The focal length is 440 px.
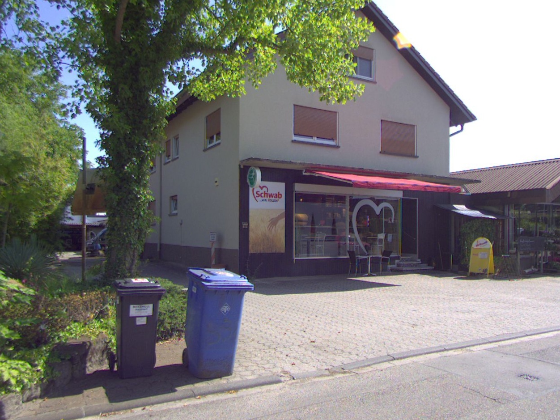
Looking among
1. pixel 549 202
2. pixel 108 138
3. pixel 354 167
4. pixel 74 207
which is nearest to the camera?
pixel 108 138

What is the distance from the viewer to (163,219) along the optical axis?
825 inches

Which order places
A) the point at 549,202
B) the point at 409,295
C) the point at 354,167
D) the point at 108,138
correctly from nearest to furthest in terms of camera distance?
the point at 108,138 → the point at 409,295 → the point at 354,167 → the point at 549,202

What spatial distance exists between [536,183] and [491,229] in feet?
7.72

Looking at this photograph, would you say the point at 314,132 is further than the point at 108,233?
Yes

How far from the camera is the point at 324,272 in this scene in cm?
1546

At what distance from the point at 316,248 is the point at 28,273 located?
1149 cm

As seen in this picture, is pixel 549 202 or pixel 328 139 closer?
pixel 328 139

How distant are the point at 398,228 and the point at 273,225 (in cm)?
573

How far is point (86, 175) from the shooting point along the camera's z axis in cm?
816

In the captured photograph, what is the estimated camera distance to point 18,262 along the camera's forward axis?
650 cm

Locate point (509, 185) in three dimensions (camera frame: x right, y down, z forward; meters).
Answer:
(9.52, -0.96, 18.76)

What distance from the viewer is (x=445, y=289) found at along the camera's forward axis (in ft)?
40.1

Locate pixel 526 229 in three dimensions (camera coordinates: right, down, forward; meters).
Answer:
(10.78, 0.83, 19.75)

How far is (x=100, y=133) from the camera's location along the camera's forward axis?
25.8 ft

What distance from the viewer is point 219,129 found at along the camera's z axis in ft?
50.0

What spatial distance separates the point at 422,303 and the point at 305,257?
5.87 metres

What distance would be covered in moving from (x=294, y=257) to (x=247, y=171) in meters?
3.40

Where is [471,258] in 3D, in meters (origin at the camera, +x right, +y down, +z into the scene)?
(6.89, 1.68, 16.14)

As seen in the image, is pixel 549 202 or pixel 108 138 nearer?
pixel 108 138

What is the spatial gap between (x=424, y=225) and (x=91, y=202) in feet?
46.6

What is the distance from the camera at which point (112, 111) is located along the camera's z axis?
6.99 metres

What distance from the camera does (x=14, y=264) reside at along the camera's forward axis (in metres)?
6.46
